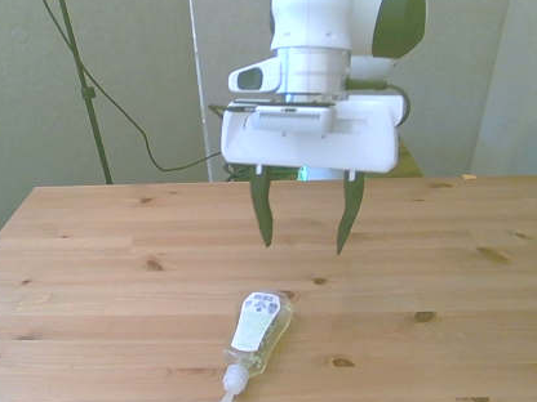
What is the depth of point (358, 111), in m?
0.54
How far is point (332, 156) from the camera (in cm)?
55.4
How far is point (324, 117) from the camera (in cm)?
55.1
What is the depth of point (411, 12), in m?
0.57
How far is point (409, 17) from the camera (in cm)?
56.9
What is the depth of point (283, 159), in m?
0.57
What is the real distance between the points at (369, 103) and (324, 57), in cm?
6.7
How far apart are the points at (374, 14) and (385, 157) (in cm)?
17.1
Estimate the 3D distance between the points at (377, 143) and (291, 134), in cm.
9.6
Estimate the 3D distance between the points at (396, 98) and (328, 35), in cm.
9.7
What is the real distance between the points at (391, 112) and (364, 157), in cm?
5.4
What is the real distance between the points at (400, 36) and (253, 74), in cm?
17.7
